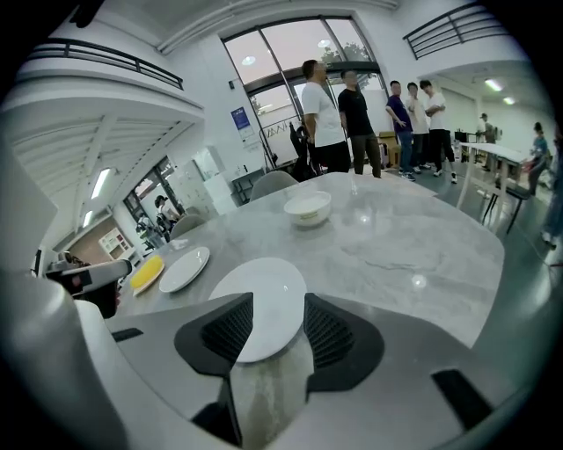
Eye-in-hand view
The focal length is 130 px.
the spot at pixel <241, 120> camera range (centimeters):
234.2
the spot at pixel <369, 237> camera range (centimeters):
19.2
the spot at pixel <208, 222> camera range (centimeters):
58.5
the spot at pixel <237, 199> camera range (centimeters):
293.0
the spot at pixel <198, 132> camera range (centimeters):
239.3
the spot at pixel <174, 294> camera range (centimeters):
23.5
